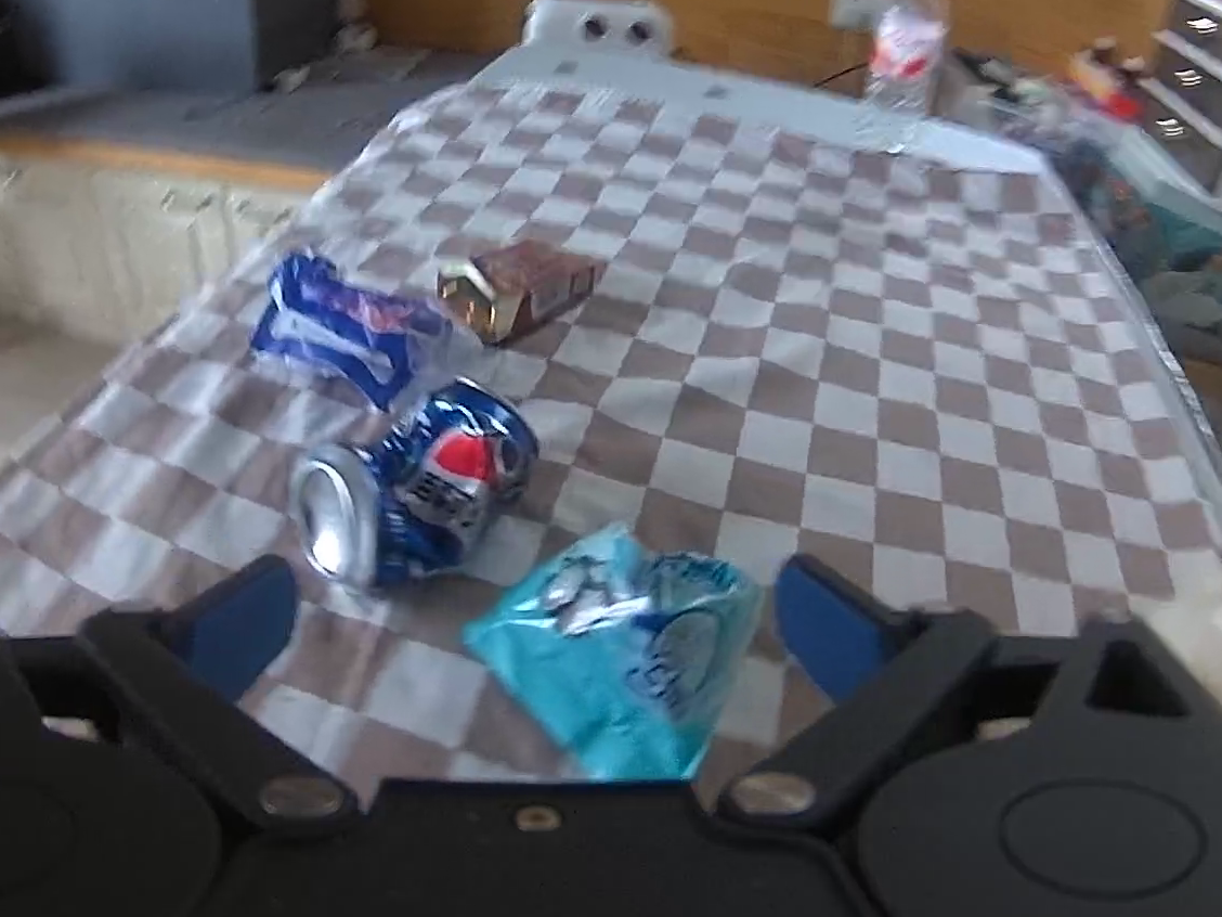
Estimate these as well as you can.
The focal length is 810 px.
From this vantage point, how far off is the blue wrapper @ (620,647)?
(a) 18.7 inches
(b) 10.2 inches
b

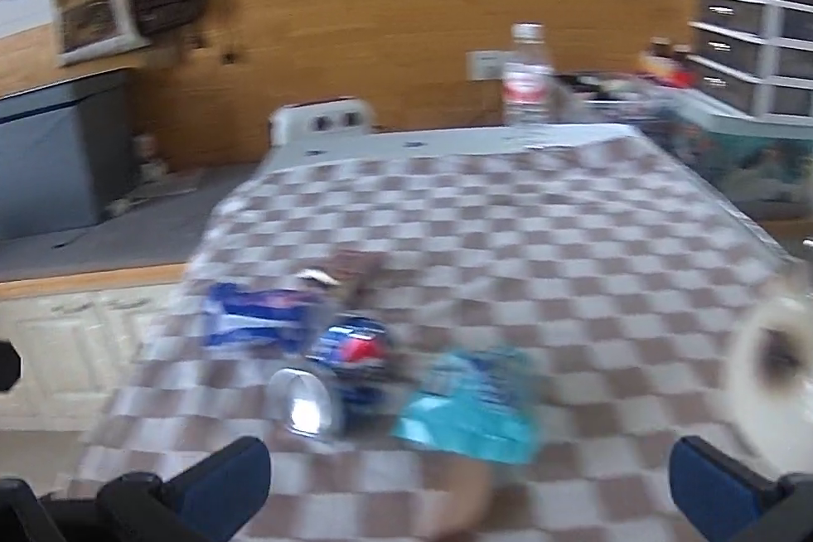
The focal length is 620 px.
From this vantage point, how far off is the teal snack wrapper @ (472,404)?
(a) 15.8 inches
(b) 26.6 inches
a

